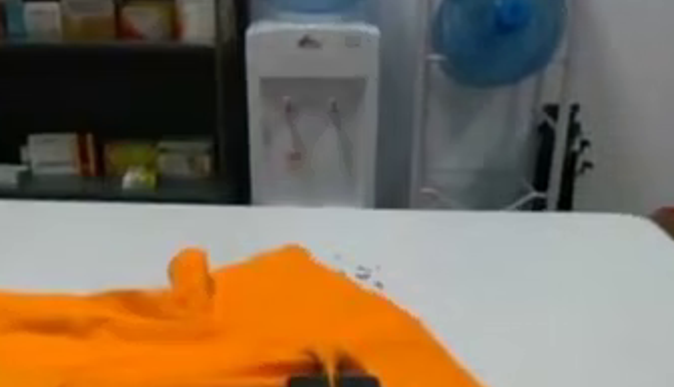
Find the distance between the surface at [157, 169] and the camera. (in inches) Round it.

71 inches.

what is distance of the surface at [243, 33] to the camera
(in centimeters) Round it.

178 centimeters.

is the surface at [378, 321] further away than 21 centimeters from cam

Yes.

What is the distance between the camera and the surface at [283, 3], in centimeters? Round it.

155 centimeters.

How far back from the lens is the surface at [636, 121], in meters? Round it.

1.89 meters.

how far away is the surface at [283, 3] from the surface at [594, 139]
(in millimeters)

961 millimeters.

